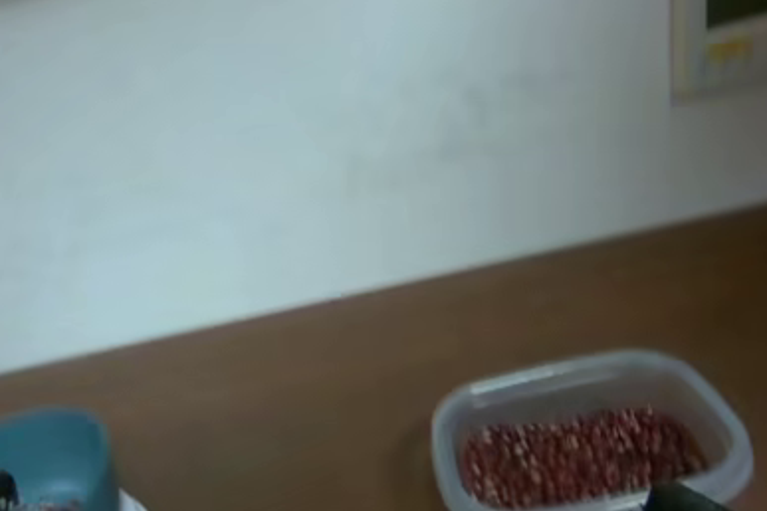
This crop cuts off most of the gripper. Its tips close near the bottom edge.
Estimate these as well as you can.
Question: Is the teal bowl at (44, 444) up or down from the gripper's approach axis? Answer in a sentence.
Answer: Shift down.

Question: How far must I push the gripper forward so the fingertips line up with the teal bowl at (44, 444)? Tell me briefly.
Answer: Around 0.296 metres to go.

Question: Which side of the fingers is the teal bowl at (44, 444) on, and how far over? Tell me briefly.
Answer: About 0.212 metres to the left.

